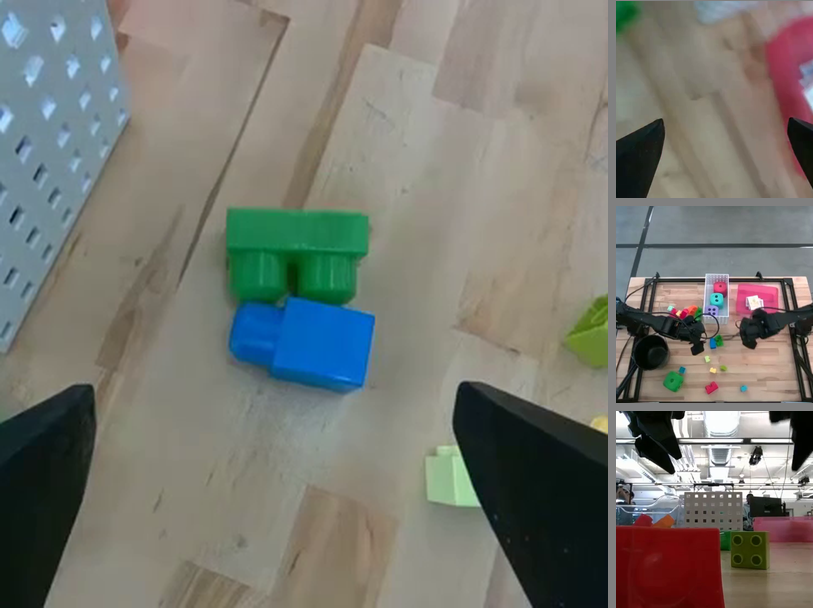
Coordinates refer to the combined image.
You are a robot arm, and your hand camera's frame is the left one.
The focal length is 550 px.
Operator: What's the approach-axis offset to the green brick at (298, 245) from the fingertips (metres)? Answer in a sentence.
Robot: Measured along the approach axis, the fingertips are short of the green brick at (298, 245) by 0.138 m.
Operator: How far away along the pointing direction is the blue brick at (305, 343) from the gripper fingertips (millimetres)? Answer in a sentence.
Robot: The approach-axis offset between the TCP and the blue brick at (305, 343) is 114 mm.
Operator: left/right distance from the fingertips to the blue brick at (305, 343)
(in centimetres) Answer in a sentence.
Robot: Measured sideways from the fingers, the position of the blue brick at (305, 343) is 2.0 cm right.
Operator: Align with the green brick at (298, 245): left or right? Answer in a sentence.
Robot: Horizontally, the green brick at (298, 245) is offset from the gripper to the right.
